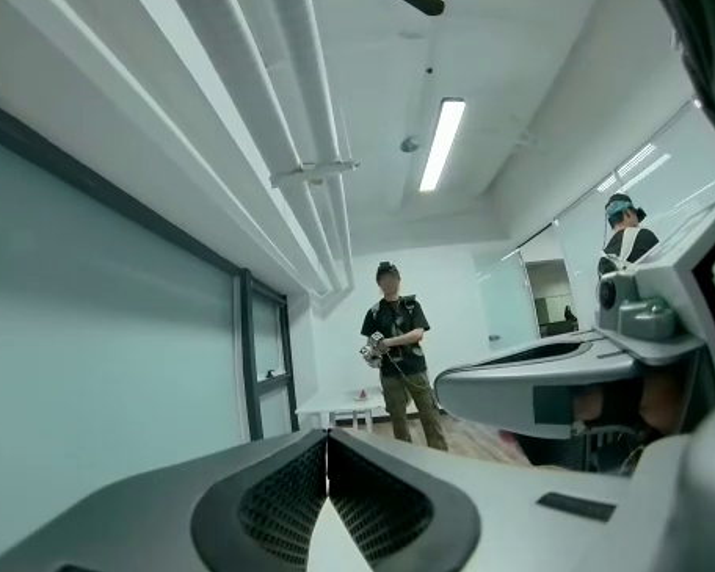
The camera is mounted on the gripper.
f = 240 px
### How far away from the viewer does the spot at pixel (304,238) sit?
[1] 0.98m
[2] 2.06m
[2] 2.06m

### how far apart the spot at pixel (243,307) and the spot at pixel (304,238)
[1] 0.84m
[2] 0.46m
[1] 0.84m

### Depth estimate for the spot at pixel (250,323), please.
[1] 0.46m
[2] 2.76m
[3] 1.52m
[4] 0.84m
[3] 1.52m

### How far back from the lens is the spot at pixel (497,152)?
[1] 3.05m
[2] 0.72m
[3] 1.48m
[1] 3.05m

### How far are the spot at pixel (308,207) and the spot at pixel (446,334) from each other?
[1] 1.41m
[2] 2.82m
[2] 2.82m

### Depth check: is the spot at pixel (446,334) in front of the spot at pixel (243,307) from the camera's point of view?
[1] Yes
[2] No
[2] No

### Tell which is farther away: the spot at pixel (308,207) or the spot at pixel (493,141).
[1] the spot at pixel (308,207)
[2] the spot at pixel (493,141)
[2] the spot at pixel (493,141)

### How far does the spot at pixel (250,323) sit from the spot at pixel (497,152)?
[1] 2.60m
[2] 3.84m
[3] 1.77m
[2] 3.84m

